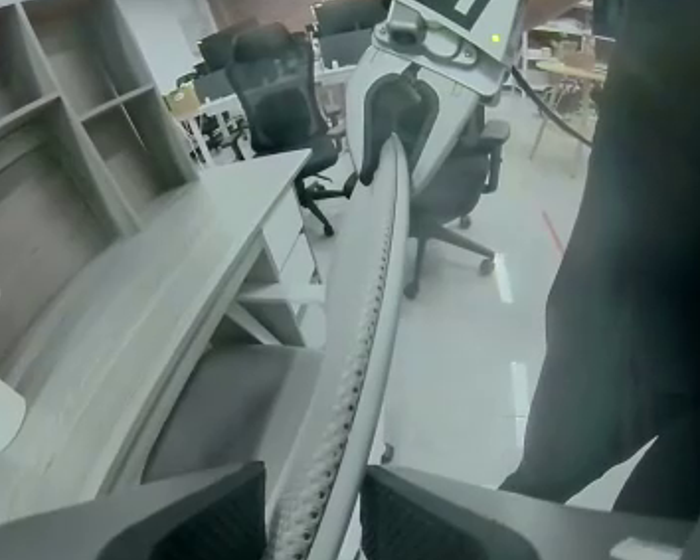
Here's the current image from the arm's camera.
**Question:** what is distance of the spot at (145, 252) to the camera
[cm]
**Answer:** It's about 51.2 centimeters away.

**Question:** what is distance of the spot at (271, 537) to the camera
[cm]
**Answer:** It's about 8.0 centimeters away.

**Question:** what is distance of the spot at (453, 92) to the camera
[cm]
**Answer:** It's about 21.1 centimeters away.

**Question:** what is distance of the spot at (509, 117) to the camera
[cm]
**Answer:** It's about 311.6 centimeters away.

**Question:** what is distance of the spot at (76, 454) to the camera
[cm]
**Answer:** It's about 20.6 centimeters away.

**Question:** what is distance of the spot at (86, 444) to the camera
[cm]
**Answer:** It's about 21.6 centimeters away.

